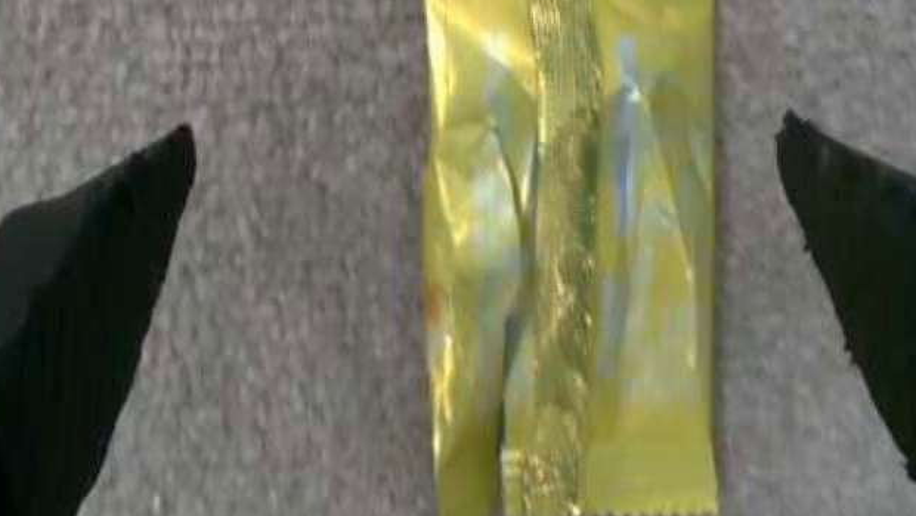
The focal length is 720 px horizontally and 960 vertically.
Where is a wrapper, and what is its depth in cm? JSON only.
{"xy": [566, 237], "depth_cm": 13.8}
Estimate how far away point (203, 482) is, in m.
0.149
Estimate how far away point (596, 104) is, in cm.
13.8
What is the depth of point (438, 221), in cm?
13.7
